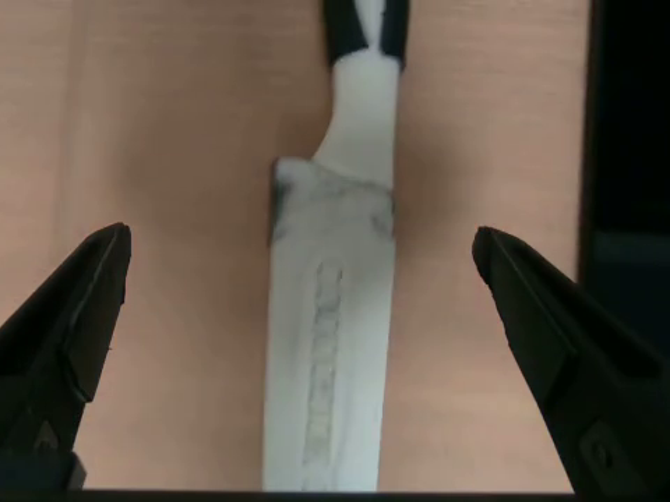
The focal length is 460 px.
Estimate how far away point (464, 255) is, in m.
0.175
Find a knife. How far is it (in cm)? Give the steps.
Position in the image: (332, 292)
Endpoints: (271, 242), (395, 248)
Apparent span = √((395 − 271)² + (248 − 242)²) = 124 px
True span ≈ 4.6 cm
Distance from the camera = focal length × true span / apparent span = 460 × 4.6 / 124 = 17.1 cm
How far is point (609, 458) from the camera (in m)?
0.074
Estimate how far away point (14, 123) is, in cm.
18.2
